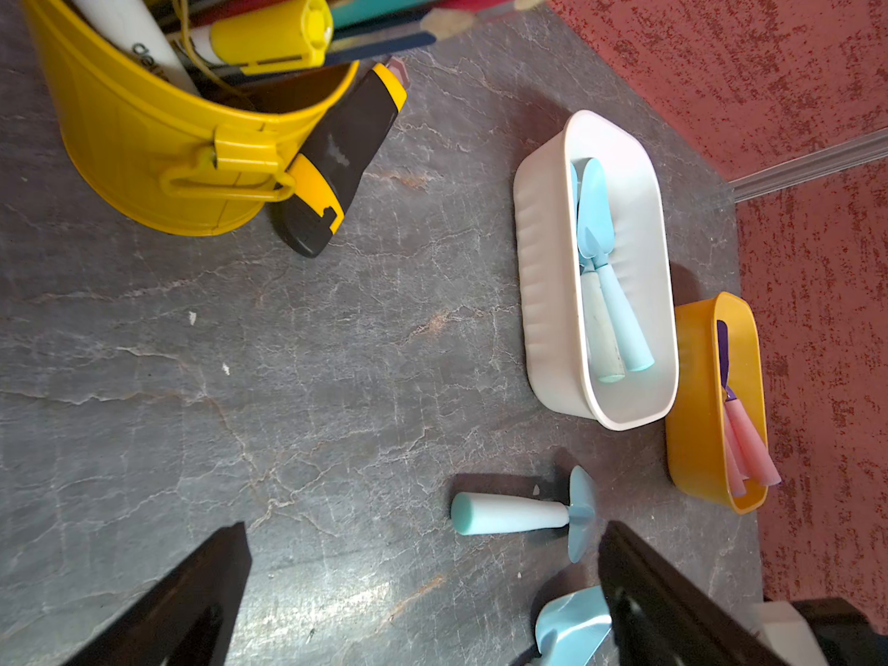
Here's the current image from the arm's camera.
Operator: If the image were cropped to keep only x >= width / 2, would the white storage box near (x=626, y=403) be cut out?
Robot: no
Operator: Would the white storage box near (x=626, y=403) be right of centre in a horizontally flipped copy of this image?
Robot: no
